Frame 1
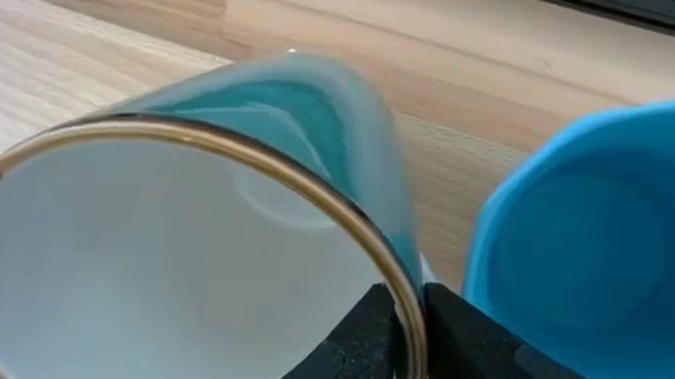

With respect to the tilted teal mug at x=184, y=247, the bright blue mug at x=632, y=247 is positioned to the right in the frame.
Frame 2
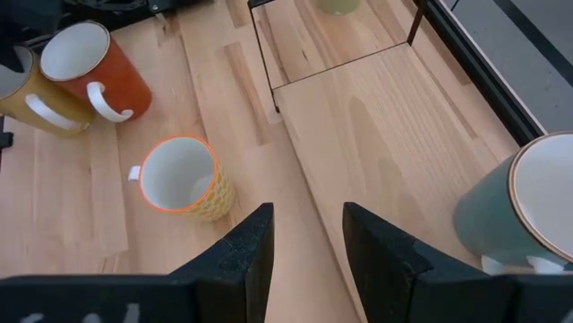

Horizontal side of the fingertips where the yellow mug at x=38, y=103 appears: left
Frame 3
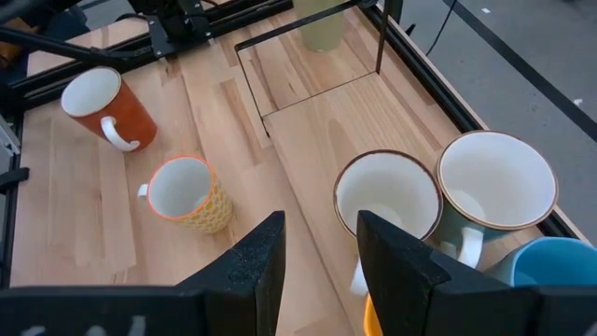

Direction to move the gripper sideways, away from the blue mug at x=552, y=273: left.
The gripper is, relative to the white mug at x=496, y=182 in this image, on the left.
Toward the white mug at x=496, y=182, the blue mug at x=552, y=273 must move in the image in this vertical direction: up.
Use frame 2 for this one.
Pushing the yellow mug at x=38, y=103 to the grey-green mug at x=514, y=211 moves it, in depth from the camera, closer
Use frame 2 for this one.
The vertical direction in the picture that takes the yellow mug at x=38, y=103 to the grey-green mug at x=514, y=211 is down.
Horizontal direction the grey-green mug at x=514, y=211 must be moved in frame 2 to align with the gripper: left.
